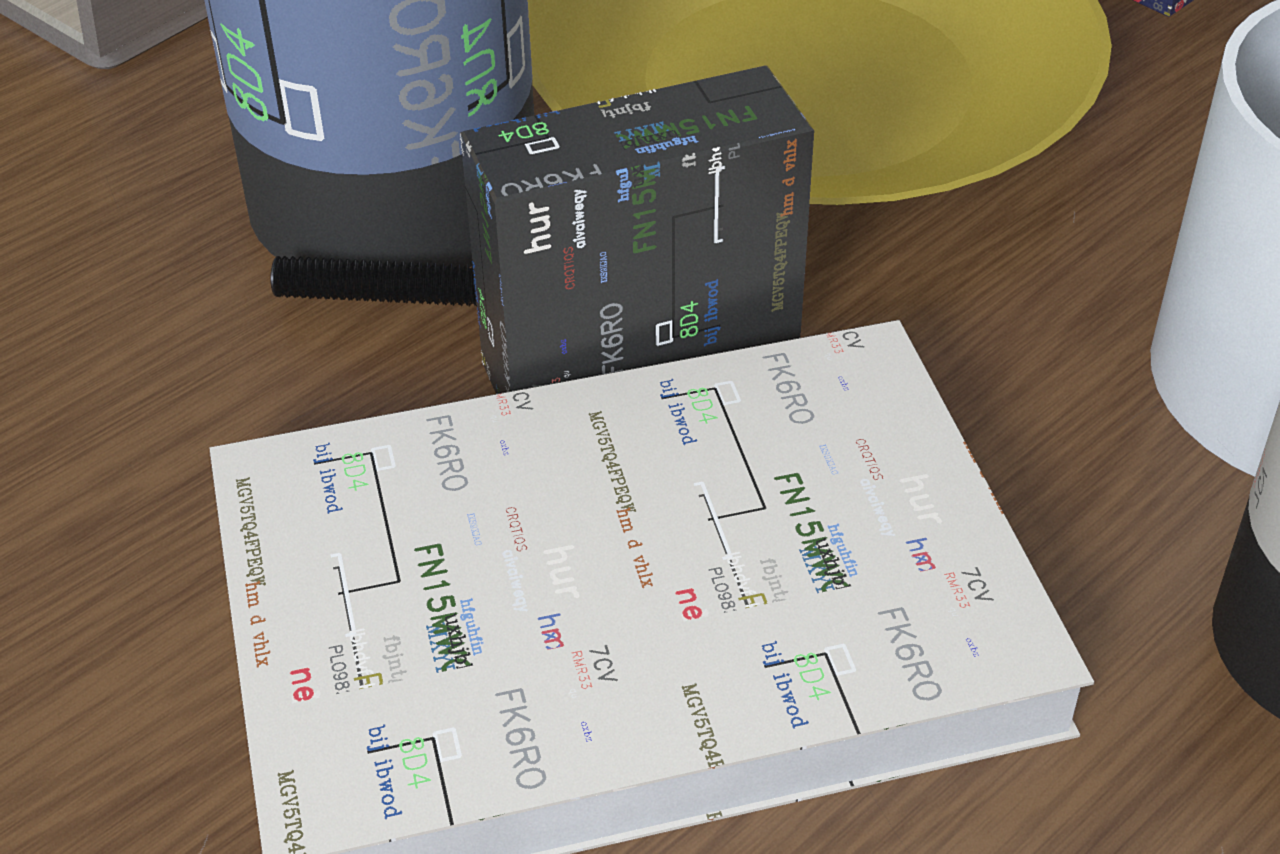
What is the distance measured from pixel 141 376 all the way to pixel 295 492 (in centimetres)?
8.5

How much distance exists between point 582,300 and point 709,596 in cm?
8.7

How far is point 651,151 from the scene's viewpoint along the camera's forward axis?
44.4 cm

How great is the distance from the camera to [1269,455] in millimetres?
396

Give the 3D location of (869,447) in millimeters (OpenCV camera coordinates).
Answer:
(56, 5, 454)

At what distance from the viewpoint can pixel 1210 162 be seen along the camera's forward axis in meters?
0.447

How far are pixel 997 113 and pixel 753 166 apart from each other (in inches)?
5.90

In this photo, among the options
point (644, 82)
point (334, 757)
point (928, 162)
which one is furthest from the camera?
point (644, 82)

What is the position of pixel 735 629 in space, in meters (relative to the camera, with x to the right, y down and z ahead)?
(0.021, 0.045, 0.414)

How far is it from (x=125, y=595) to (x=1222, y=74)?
291 mm

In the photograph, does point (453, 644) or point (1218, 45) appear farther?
point (1218, 45)

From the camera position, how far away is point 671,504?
0.441 m

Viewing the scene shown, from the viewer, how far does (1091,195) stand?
55.6 cm

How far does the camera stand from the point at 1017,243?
54.1 cm

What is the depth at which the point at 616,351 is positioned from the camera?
18.81 inches

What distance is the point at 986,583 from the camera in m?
0.423

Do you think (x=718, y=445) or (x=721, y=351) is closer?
(x=718, y=445)
